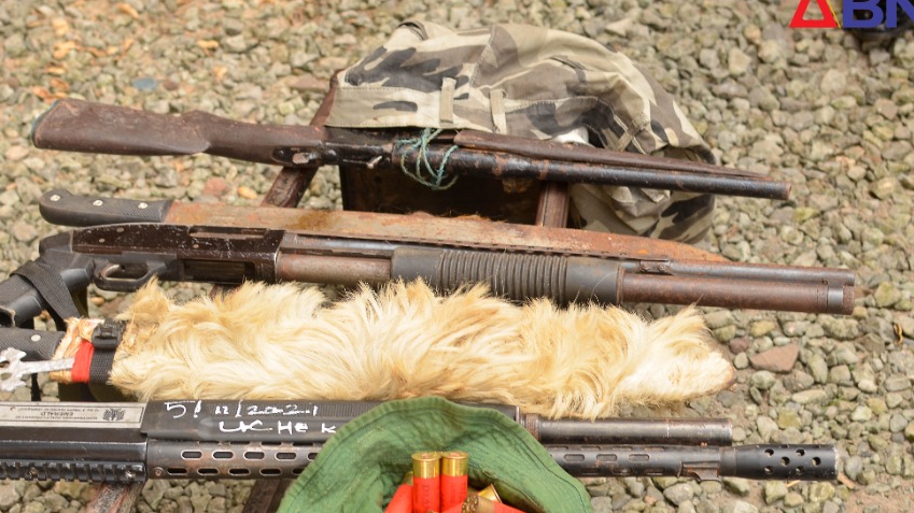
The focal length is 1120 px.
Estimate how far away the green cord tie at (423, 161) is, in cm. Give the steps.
Endpoints: (393, 149), (458, 149)
Physical span ≈ 19.6 cm
Span in the image = 458 - 393 = 65 px
Distance = focal length · physical span / span in the image = 1120 · 19.6 / 65 = 337.7 cm
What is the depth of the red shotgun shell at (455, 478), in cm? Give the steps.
Endpoints: (448, 451), (447, 511)
Physical span ≈ 12.7 cm
Span in the image = √((448 - 447)² + (511 - 451)²) = 60 px
Distance = focal length · physical span / span in the image = 1120 · 12.7 / 60 = 237.1 cm
